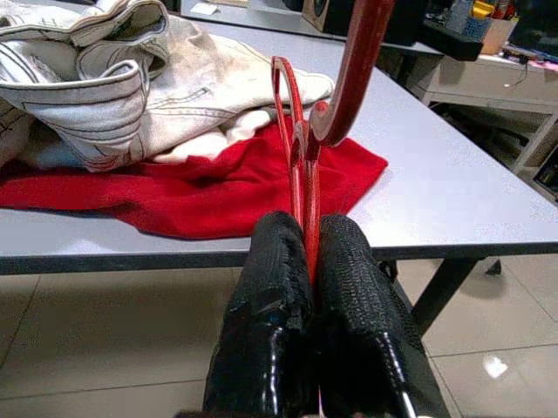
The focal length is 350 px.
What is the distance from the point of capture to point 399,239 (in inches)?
10.26

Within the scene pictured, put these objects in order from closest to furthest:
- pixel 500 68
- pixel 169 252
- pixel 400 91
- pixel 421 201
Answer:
1. pixel 169 252
2. pixel 421 201
3. pixel 400 91
4. pixel 500 68

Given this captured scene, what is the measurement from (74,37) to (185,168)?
120 mm

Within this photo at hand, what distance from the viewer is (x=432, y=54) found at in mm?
956

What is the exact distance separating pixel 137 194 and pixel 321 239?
176 millimetres

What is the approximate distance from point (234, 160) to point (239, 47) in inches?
13.06

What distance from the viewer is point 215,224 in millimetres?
225

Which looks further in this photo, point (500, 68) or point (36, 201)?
point (500, 68)

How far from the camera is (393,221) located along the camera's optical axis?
0.276 m

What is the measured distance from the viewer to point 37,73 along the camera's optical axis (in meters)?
0.204

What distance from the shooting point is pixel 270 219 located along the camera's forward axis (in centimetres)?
8.2

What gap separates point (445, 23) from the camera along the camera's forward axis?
3.412ft

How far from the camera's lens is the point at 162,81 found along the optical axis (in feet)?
1.110

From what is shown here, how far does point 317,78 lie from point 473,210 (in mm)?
297

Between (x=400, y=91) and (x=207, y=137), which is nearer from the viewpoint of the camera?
(x=207, y=137)

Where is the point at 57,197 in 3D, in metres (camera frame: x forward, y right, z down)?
(0.217, -0.139, -0.006)

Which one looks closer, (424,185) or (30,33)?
(30,33)

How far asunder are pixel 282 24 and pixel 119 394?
3.194ft

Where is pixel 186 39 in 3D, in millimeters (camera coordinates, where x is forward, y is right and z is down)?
(408, -110, -199)

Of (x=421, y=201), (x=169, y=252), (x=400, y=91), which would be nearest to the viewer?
(x=169, y=252)

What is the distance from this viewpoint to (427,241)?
265 millimetres

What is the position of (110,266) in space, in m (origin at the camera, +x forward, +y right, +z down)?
(0.208, -0.102, 0.036)

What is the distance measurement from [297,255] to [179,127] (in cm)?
23.4
